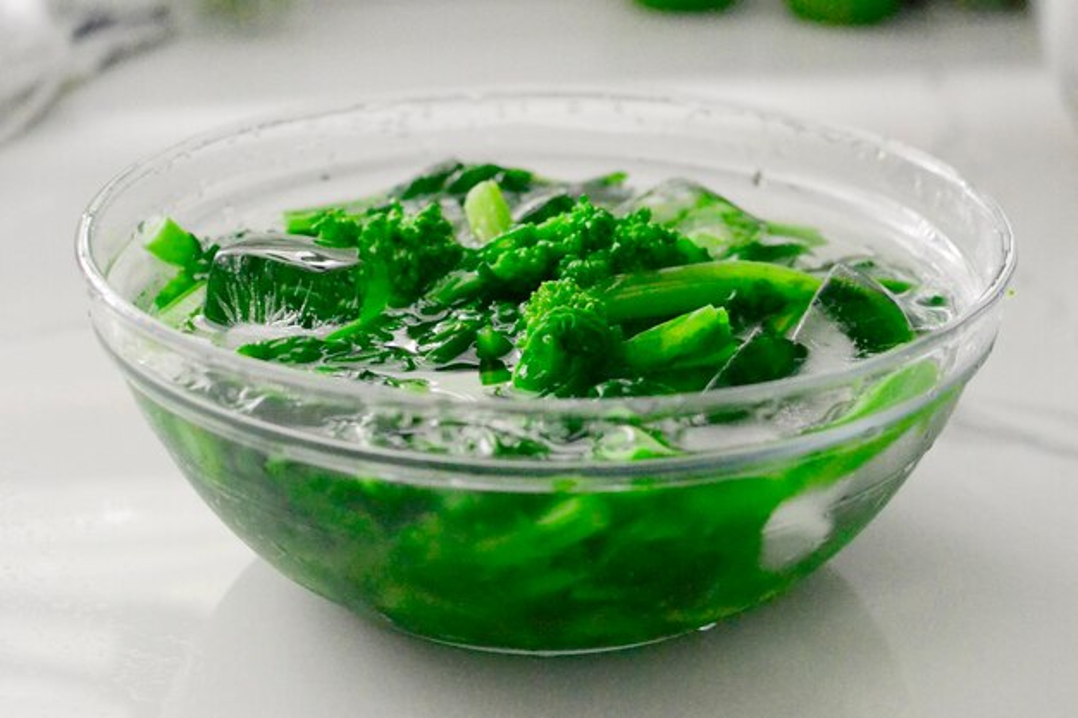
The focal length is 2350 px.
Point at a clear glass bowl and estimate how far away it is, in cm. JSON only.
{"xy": [560, 512], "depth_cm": 53.3}
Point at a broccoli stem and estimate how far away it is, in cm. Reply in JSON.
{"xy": [715, 291], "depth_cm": 61.3}
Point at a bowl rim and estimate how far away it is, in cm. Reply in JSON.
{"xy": [538, 403], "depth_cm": 51.7}
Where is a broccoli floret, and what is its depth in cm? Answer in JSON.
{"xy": [570, 252], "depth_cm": 61.7}
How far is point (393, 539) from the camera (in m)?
0.545
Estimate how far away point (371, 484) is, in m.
0.539
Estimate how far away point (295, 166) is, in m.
0.735
